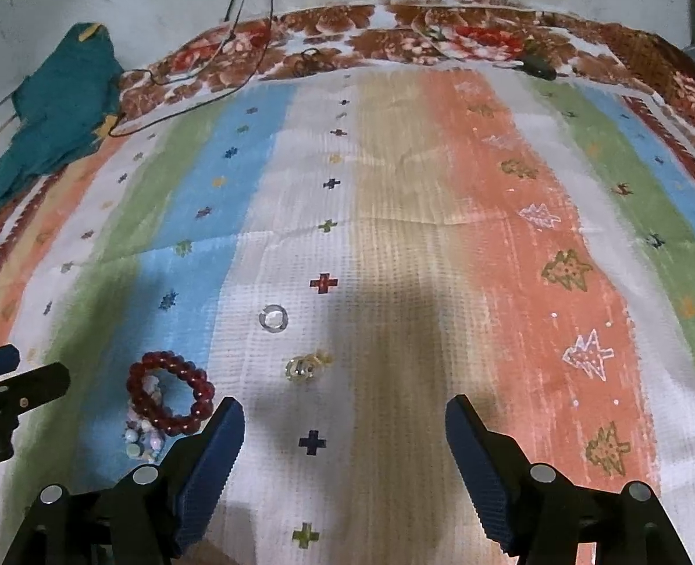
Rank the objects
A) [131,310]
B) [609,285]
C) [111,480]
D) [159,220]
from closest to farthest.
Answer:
[111,480] → [609,285] → [131,310] → [159,220]

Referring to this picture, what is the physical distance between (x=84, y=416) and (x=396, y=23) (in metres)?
0.849

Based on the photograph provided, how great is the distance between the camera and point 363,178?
340 millimetres

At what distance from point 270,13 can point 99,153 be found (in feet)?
1.763

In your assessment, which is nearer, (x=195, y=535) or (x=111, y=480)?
(x=195, y=535)

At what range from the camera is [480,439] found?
3.37 inches

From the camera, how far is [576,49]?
52.5cm

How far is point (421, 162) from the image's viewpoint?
1.143ft

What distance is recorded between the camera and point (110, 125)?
0.631 meters

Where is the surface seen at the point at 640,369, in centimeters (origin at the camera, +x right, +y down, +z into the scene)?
(21.0, 5.6, 18.6)

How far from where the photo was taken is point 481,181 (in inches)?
12.49

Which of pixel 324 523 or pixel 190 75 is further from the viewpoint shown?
pixel 190 75

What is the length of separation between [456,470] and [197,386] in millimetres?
180

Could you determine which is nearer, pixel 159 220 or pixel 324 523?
pixel 324 523

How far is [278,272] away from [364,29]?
0.666 m

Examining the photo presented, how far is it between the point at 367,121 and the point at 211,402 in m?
0.367

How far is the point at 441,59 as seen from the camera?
55.4cm

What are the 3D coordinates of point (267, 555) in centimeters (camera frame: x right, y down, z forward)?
(-4.5, 15.1, 15.3)

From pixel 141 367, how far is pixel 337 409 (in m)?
0.161

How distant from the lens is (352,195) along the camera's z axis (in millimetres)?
324

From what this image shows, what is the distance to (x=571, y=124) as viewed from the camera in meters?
0.391

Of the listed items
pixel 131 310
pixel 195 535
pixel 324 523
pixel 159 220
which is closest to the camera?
pixel 195 535

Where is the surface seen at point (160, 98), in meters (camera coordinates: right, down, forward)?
(-0.414, -0.424, 0.647)
